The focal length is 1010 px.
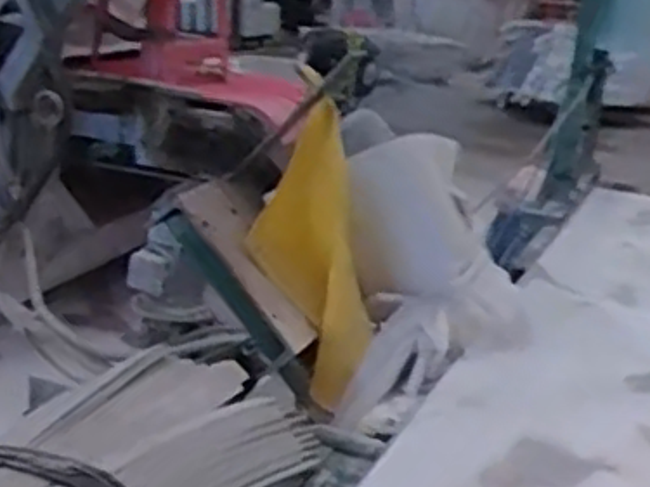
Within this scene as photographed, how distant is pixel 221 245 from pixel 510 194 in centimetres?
142.9

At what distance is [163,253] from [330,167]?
899mm

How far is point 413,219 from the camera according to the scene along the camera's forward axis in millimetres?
1529

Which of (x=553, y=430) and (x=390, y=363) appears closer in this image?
(x=553, y=430)

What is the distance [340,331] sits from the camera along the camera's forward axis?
1516 millimetres

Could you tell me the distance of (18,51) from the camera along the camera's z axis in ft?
8.816

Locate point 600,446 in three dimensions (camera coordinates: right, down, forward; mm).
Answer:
(365, 269, 1361)

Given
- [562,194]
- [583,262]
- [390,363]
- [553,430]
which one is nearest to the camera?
[553,430]

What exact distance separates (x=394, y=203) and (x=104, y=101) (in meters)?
1.349

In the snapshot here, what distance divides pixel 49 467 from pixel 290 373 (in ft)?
1.508

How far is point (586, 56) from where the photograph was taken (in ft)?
7.940

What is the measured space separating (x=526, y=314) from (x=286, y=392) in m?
0.388

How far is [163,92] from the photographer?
2.692 m

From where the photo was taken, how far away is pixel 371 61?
2.351 metres

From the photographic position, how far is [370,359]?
1.512 metres

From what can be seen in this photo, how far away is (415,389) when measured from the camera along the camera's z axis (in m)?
1.508

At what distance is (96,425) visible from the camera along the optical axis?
4.160 feet

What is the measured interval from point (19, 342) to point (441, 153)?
1.535 m

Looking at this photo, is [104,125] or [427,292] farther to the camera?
[104,125]

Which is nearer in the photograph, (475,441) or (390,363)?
(475,441)

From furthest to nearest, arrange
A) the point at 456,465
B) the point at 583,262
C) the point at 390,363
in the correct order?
the point at 583,262, the point at 390,363, the point at 456,465

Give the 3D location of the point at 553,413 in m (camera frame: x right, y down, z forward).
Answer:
(0.312, 0.232, 1.399)

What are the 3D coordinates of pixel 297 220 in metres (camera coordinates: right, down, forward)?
(-0.042, -0.034, 1.535)
